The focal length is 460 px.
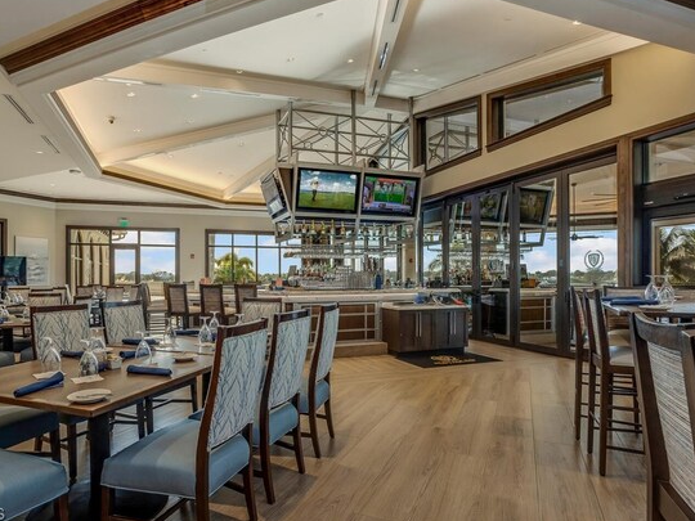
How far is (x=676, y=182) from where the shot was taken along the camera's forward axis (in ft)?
17.3

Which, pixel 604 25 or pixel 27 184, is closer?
pixel 604 25

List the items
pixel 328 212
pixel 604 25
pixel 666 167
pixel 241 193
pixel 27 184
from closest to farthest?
pixel 604 25
pixel 666 167
pixel 328 212
pixel 27 184
pixel 241 193

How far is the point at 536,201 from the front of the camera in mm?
7419

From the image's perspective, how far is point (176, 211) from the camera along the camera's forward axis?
1529 cm

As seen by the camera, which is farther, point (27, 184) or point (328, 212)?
point (27, 184)

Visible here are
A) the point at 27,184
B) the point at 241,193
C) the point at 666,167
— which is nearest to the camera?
the point at 666,167

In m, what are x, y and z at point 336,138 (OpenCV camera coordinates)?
(-0.22, -2.33, 8.68)

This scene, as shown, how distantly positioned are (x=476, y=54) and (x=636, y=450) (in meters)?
5.60

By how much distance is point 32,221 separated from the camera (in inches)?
517

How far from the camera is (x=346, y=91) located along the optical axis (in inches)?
314

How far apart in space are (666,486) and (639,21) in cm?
428

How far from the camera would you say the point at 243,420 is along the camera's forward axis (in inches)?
88.7

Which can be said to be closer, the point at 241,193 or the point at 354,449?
the point at 354,449

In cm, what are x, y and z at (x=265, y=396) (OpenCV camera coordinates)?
(-46, 77, 258)

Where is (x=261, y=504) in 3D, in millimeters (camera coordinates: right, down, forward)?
(-485, 1377, 2575)

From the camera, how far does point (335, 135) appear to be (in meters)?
8.74

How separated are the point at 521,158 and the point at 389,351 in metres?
3.66

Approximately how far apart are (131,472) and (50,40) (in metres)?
4.35

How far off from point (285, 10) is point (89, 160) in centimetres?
635

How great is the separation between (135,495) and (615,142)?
20.6ft

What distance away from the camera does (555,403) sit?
4589 mm

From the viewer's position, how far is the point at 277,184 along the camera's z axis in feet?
25.4
